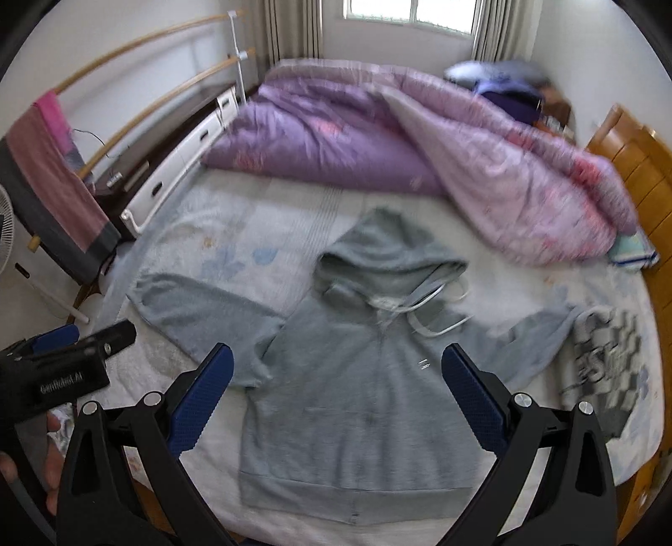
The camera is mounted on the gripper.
closer to viewer the purple quilt located at (337, 137) vs the spot at (537, 290) - The spot at (537, 290)
grey zip hoodie in view - 1
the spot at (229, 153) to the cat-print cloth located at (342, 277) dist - Not in the image
hood position in the image - (390, 255)
nearest pick (the spot at (250, 122), the spot at (349, 315)) - The spot at (349, 315)
further back: the spot at (250, 116) or the bed located at (234, 234) - The spot at (250, 116)
